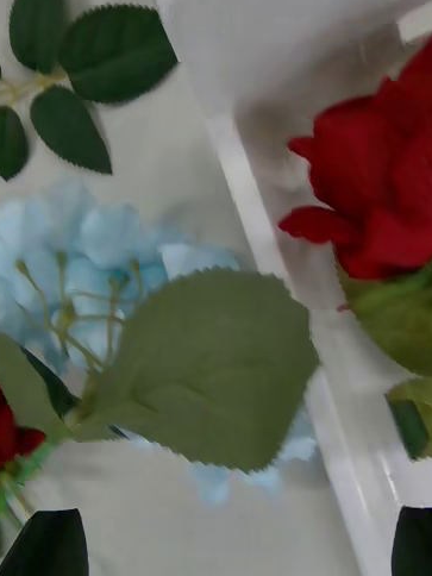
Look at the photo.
What's farther from the viewpoint: the spot at pixel (150, 548) or the spot at pixel (320, 459)?
Answer: Probably the spot at pixel (150, 548).
Tell me how far into the scene the spot at pixel (49, 8) sits, measured from the camera. Give it in inches. A rough figure will do.
Answer: Estimated at 10 inches.
The spot at pixel (370, 289) further away than the spot at pixel (170, 223)?
Answer: no
Which of these is closer to the viewer: the spot at pixel (336, 430) or the spot at pixel (329, 492)?
Answer: Closer: the spot at pixel (336, 430)
